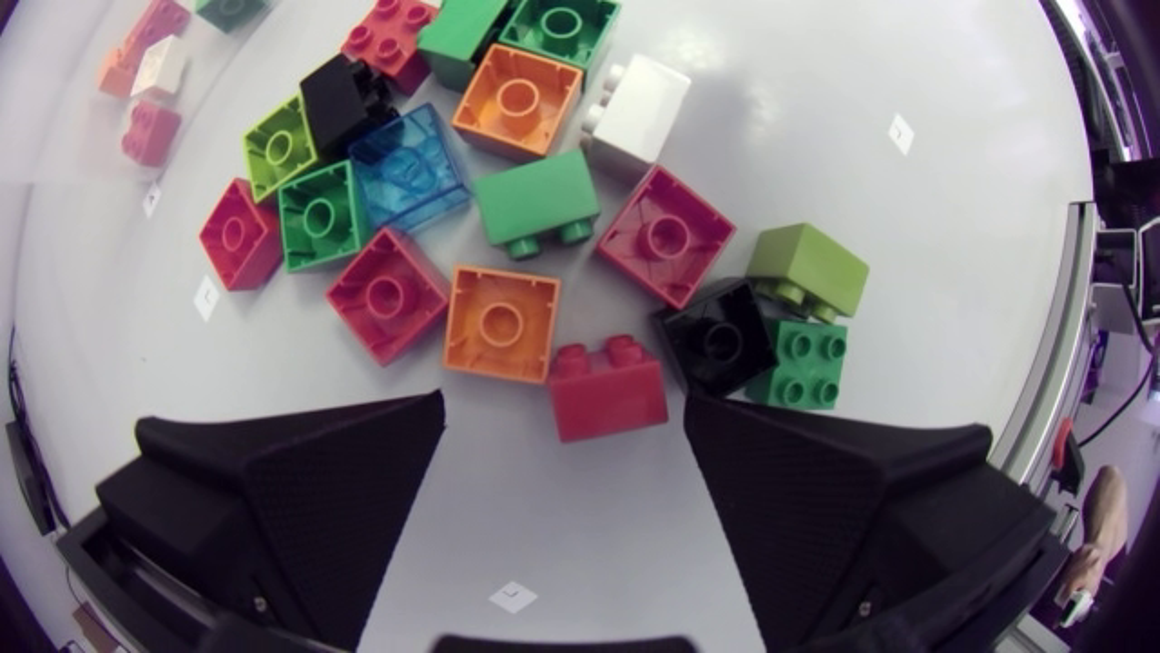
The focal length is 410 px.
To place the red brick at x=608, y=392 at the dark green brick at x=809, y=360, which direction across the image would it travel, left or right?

Right.

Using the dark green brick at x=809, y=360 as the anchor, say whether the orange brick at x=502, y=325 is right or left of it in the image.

Left.

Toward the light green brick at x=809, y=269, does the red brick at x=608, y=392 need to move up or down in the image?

Up.

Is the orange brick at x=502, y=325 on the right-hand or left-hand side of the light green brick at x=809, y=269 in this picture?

Left.

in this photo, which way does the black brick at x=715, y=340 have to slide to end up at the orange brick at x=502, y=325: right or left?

Left.

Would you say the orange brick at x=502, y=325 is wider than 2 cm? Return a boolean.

True

